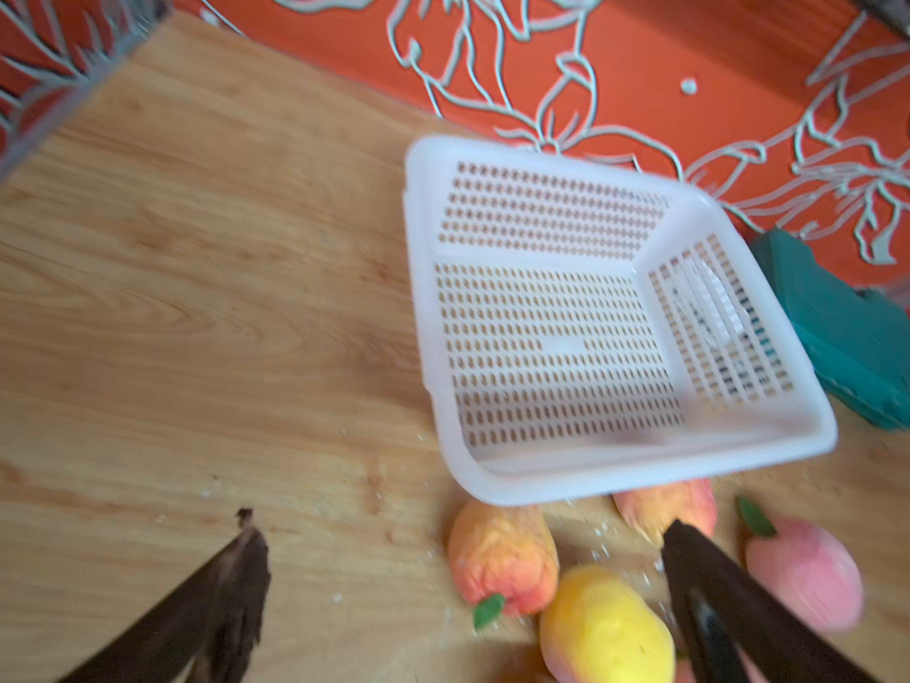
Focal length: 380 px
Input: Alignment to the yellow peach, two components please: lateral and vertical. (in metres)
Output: Right by 0.09 m, then down by 0.16 m
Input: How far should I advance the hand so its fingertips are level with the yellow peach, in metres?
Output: 0.07 m
